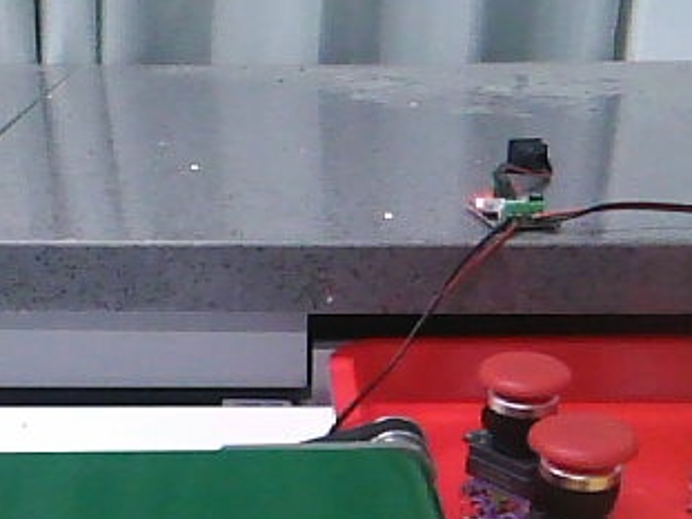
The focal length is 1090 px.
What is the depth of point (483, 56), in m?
1.149
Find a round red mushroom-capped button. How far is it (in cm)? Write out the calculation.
Position in the image: (581, 442)
Opposite edges: (530, 443), (637, 443)
Size in pixels = 637 - 530 = 107 px
Actual size ≈ 3.7 cm
Distance = focal length × actual size / size in pixels = 1090 × 3.7 / 107 = 37.7 cm
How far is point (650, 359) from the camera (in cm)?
59.0
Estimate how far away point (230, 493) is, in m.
0.381
